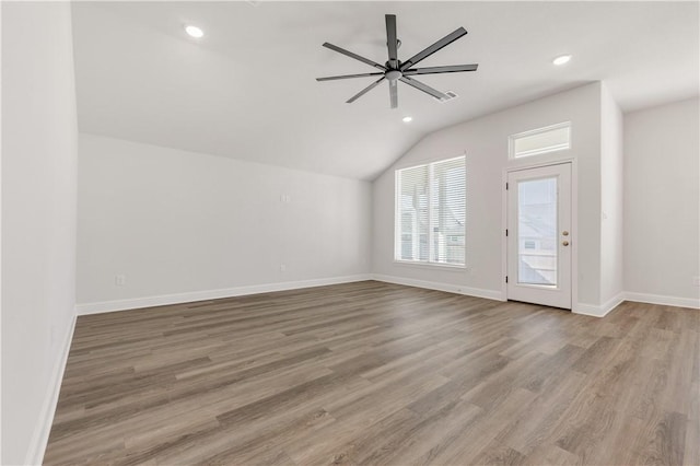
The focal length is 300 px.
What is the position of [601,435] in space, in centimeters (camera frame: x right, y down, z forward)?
(136, 110, 162)

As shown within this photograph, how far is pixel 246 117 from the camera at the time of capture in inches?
177

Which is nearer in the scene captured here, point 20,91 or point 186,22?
point 20,91

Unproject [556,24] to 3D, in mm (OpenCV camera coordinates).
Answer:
(2026, -2047, 2953)

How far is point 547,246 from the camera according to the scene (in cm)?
453

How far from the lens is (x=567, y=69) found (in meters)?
3.76

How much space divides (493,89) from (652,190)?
320cm

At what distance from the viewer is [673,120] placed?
4691 mm

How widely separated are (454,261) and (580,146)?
2.67 metres

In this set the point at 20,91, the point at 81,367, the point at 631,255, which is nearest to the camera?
the point at 20,91

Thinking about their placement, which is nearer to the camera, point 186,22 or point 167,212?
point 186,22

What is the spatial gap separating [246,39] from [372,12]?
4.34 ft

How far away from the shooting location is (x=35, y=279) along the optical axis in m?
1.40

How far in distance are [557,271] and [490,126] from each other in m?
2.60

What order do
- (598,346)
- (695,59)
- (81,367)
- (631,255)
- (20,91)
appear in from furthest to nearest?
(631,255)
(695,59)
(598,346)
(81,367)
(20,91)

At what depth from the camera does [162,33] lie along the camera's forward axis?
2.99 m

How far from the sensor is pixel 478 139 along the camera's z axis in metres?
5.34

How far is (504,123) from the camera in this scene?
5.00 metres

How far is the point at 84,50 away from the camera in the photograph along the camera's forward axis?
3.06m

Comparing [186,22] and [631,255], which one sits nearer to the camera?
[186,22]

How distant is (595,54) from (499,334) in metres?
3.36

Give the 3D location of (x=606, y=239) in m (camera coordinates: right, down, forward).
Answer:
(3.67, 0.09, 4.30)

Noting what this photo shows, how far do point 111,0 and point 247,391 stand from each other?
3442mm
